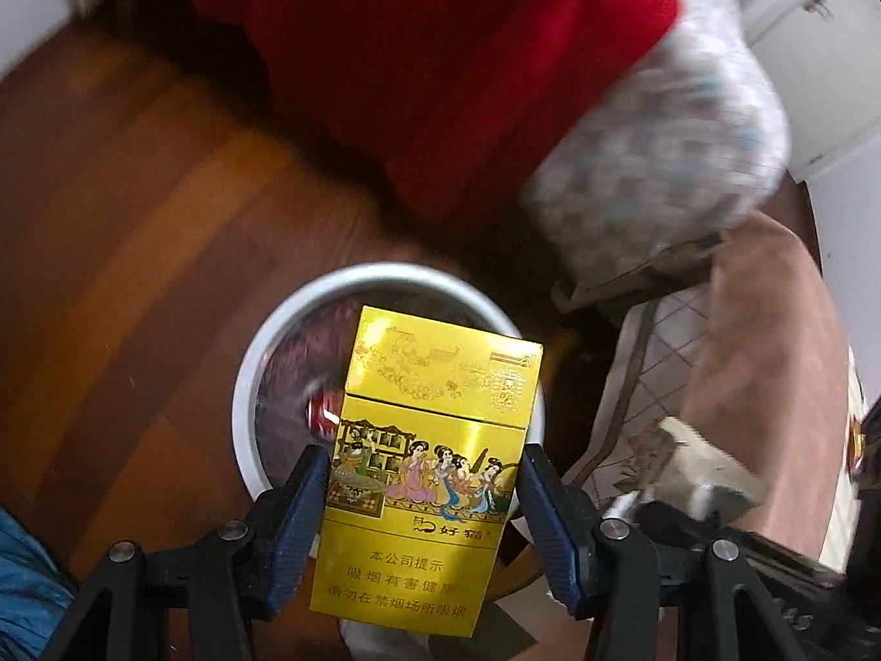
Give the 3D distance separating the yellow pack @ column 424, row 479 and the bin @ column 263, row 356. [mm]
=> 206mm
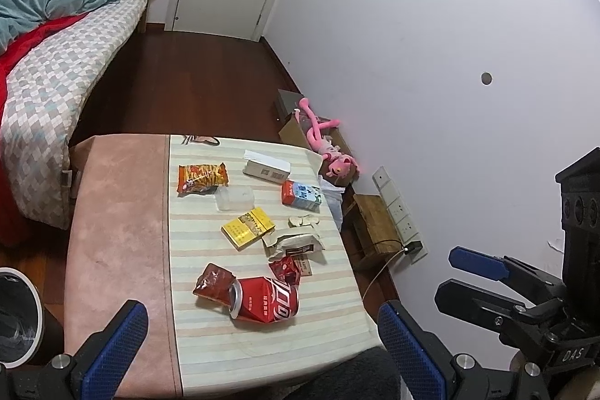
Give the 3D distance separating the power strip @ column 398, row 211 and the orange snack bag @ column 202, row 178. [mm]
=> 835mm
